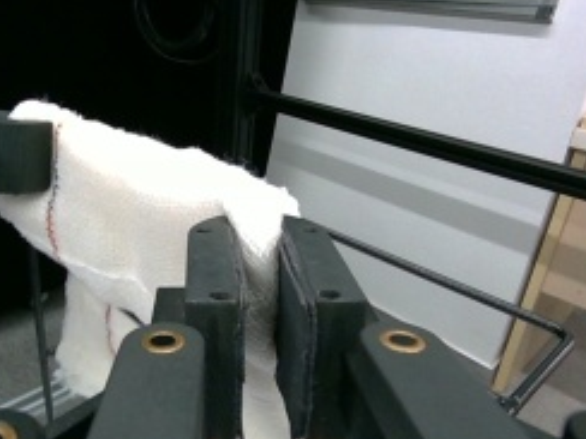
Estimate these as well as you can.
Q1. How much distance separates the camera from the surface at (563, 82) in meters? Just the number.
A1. 1.15

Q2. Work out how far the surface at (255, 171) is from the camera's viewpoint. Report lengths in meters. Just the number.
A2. 1.52

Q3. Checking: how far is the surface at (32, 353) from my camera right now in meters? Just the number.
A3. 1.36

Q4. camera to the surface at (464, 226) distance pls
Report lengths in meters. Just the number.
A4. 1.37

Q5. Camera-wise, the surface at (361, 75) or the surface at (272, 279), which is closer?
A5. surface at (272, 279)

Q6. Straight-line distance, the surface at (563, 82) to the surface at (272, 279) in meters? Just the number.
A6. 1.21

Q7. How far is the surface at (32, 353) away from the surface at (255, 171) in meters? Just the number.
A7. 0.82

